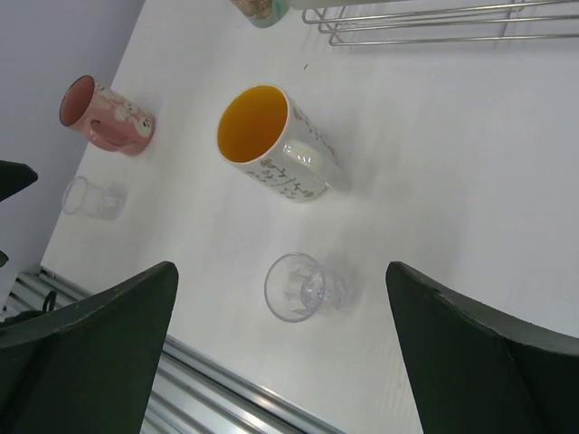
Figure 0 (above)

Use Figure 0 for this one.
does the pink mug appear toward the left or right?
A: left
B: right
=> A
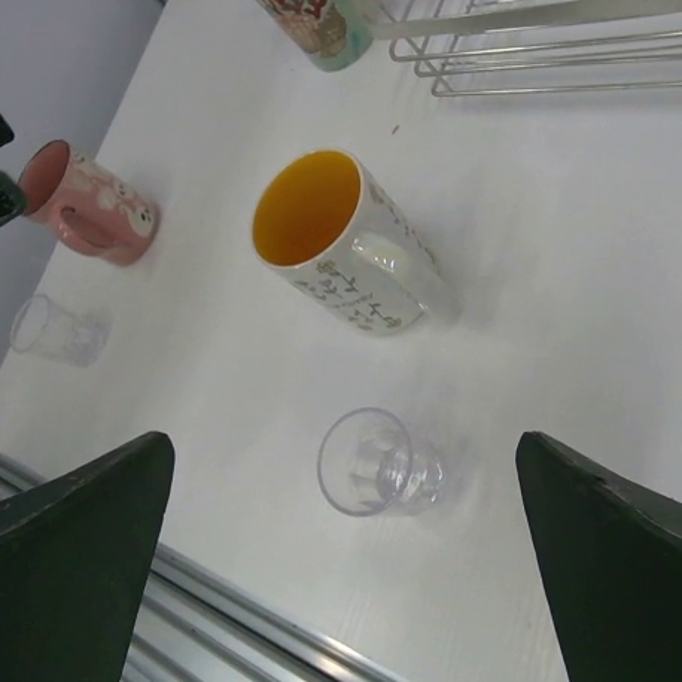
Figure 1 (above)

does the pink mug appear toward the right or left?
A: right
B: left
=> B
